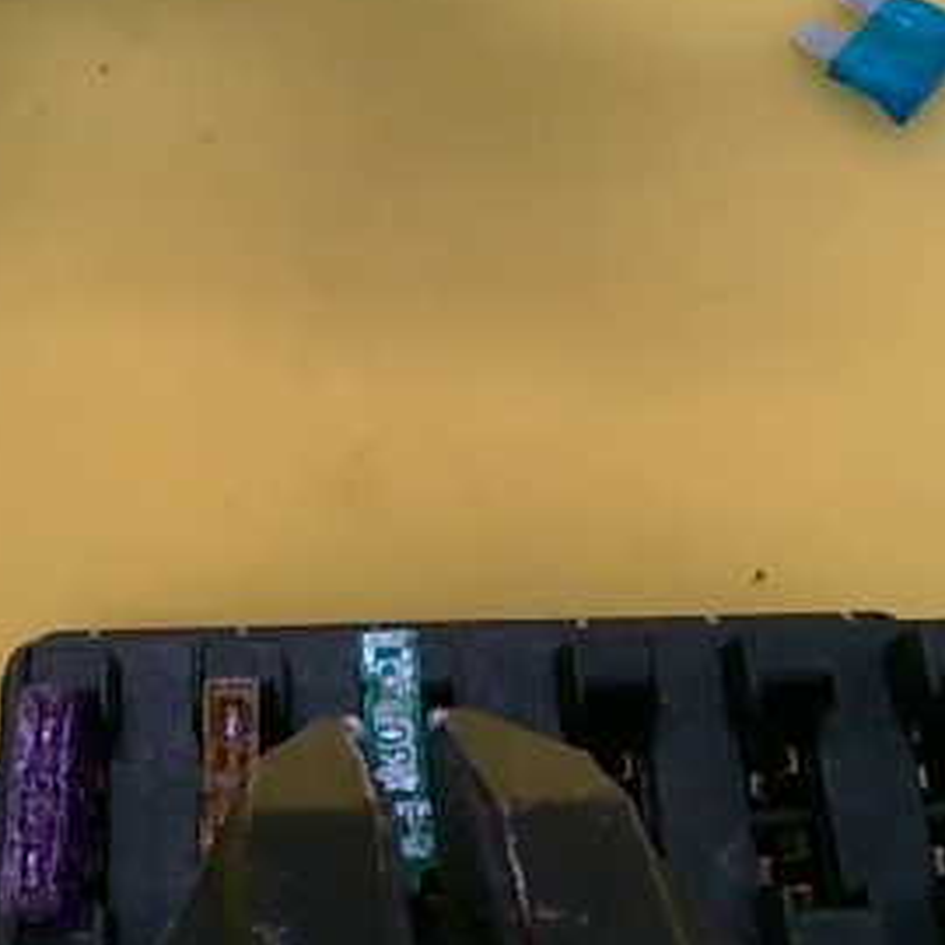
1. Which way would a fan aimed from the green fuse seen at (x=386, y=649) at the purple fuse seen at (x=57, y=726) push the air, left or right as seen by the camera?
Left
2. Where, right or left, would the purple fuse seen at (x=57, y=726) be in a top-bottom flipped copy of the picture?
Left
